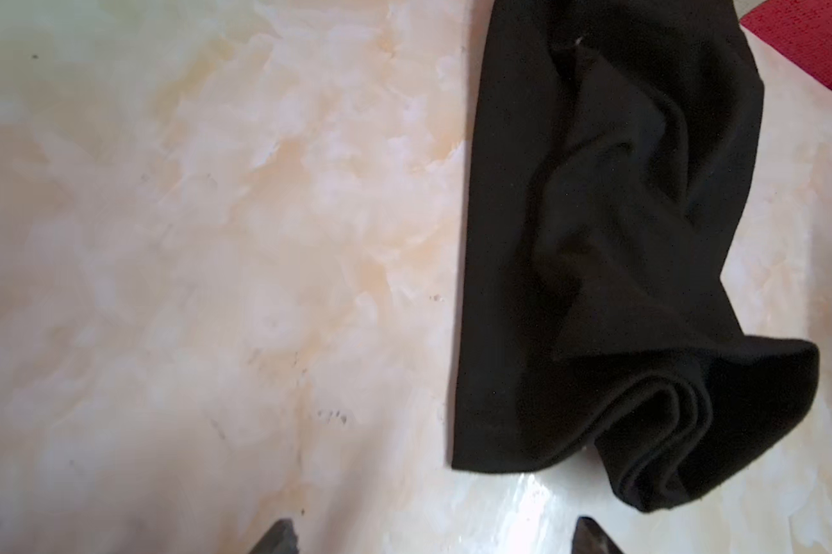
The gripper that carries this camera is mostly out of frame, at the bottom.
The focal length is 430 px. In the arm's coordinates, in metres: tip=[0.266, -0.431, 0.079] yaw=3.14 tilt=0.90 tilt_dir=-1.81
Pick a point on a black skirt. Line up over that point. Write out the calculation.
Black skirt: at (615, 216)
Where the gripper would land: (384, 518)
Gap right in the picture ≈ 0.100 m
Gap up in the picture ≈ 0.120 m
Picture right, in the arm's axes = (cos(yaw), sin(yaw)) = (cos(3.14), sin(3.14)) = (-1.000, 0.002)
Picture up, in the arm's axes = (-sin(yaw), cos(yaw)) = (-0.002, -1.000)
Move = gap right × picture right + gap up × picture up = 0.100 × (-1.000, 0.002) + 0.120 × (-0.002, -1.000) = (-0.100, -0.120) m
Goal = tip + move = (0.266, -0.431) + (-0.100, -0.120) = (0.166, -0.551) m
Length of the move = √((-0.100)² + (-0.120)²) = 0.156 m
Already lined up (within 0.02 m)? 0.156 ≥ 0.02, so no
